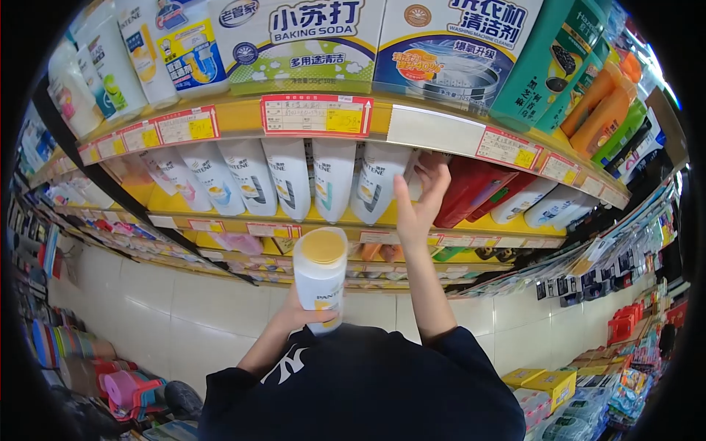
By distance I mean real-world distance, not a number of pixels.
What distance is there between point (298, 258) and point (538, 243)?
2.066 feet

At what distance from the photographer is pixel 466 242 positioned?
447 millimetres

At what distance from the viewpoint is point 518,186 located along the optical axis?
295 millimetres

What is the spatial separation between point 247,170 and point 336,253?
0.591ft

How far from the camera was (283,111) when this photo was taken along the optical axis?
0.17m

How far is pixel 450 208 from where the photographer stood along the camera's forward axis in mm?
367

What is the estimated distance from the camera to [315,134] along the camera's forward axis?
189mm

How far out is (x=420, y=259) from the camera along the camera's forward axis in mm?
301

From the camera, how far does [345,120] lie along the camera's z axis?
178mm

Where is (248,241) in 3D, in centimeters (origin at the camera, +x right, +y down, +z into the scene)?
(-26.8, 4.1, 55.1)

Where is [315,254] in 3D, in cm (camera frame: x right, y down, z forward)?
(-3.5, 2.9, 22.3)

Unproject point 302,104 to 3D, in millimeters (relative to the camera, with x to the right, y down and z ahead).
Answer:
(-40, -101, 166)

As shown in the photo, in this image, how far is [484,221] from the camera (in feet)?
1.44

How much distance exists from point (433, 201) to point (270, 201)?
26.8 centimetres

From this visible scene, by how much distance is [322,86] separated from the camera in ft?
0.51

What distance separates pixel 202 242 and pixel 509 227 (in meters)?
0.90
